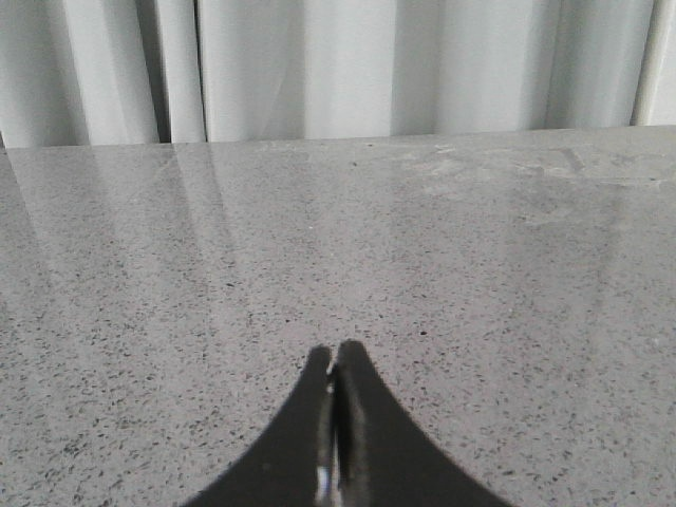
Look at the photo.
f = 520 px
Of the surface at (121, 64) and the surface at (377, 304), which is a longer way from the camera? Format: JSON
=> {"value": "surface at (121, 64)"}
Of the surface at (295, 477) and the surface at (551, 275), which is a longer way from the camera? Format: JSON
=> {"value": "surface at (551, 275)"}
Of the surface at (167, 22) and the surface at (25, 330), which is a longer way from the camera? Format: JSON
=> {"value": "surface at (167, 22)"}
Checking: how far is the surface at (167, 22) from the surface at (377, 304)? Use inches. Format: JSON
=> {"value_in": 17.9}
